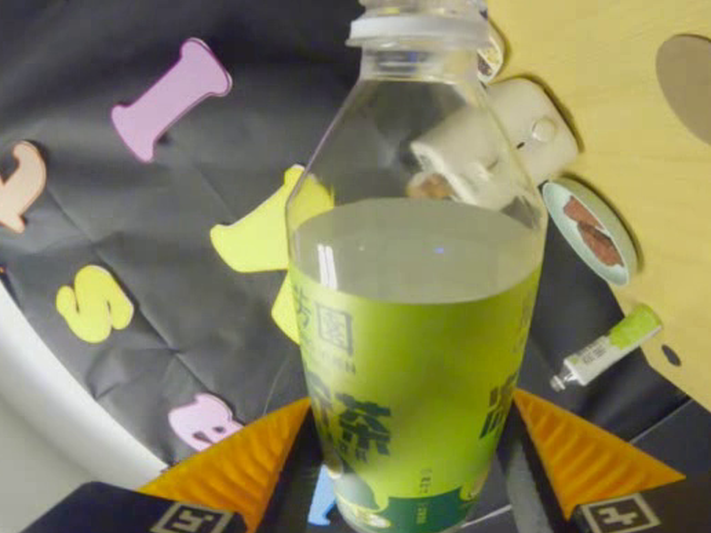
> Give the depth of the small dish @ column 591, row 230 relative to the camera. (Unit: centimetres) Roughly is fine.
Estimated at 58 cm.
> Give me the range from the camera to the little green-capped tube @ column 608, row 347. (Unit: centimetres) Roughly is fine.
57 cm, roughly.
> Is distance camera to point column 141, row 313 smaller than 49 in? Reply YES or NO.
YES
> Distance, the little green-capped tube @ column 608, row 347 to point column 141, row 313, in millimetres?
Approximately 963 mm.
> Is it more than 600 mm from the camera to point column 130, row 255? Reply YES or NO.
YES
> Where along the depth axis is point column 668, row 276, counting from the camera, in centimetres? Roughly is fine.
That's 57 cm.
